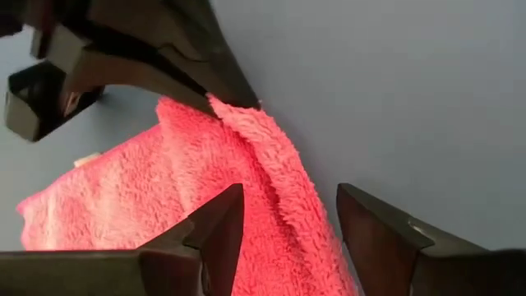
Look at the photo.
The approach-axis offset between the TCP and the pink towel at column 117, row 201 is 0.041m.
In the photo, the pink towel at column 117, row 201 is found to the left of the gripper.
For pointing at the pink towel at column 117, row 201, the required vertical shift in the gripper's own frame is down.
